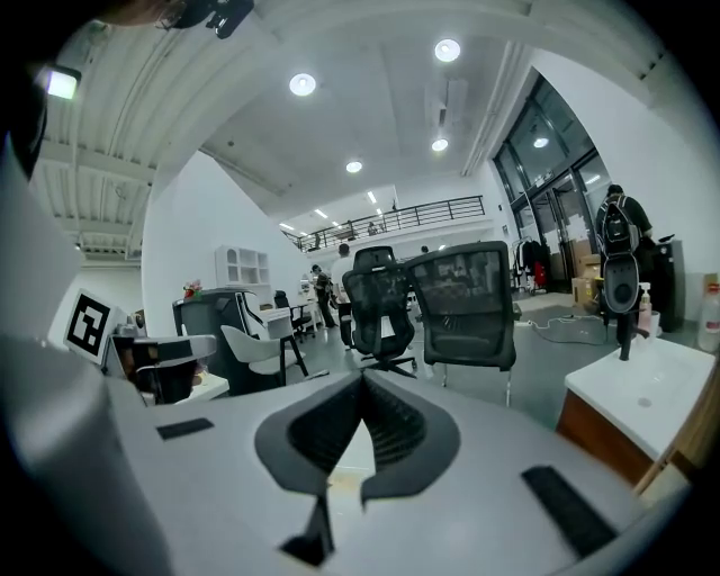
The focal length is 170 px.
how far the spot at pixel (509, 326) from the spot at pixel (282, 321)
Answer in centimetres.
Looks like 326.4 centimetres.
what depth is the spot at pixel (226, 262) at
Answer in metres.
Approximately 2.261 metres.
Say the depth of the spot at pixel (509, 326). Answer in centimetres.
It's 67.7 centimetres away.
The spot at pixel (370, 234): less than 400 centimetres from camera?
no
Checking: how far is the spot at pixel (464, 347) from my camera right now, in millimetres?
818 millimetres from the camera.
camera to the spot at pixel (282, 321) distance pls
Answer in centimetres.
It's about 301.0 centimetres away.
